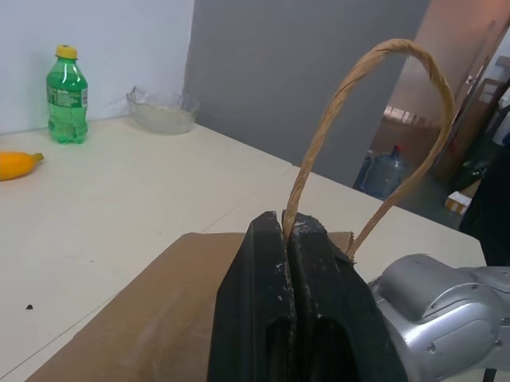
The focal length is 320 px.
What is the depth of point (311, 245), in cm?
7.2
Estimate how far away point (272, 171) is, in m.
0.664
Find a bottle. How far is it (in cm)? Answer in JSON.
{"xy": [66, 83], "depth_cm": 51.6}
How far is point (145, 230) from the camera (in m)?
0.396
